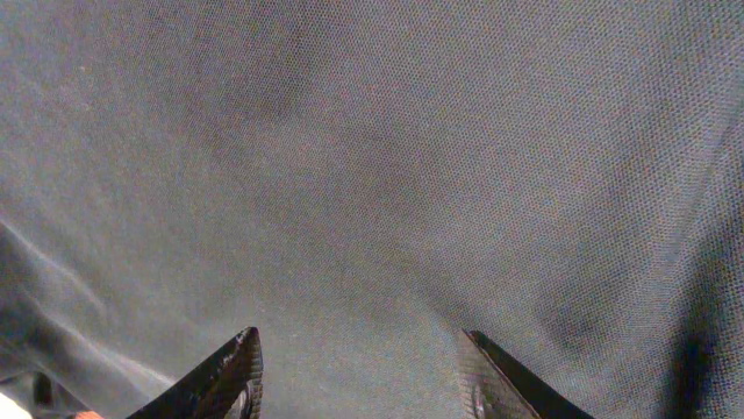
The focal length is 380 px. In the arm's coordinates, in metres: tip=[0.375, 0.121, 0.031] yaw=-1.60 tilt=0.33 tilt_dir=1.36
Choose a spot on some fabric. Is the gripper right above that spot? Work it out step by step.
Fabric: pixel (363, 176)
Where the gripper would land: (407, 267)
Offset right in the picture: about -0.016 m
Offset up in the picture: about 0.032 m
Picture right, in the arm's axes = (cos(yaw), sin(yaw)) = (cos(-1.60), sin(-1.60)) = (-0.029, -1.000)
Picture up, in the arm's axes = (-sin(yaw), cos(yaw)) = (1.000, -0.029)
Move = offset right * picture right + offset up * picture up = -0.016 * (-0.029, -1.000) + 0.032 * (1.000, -0.029) = (0.032, 0.015) m
Target = tip + move = (0.375, 0.121) + (0.032, 0.015) = (0.407, 0.136) m
Distance to move = sqrt(0.032^2 + 0.015^2) = 0.035 m
Lined up (within 0.02 m)? 0.035 >= 0.02, so no
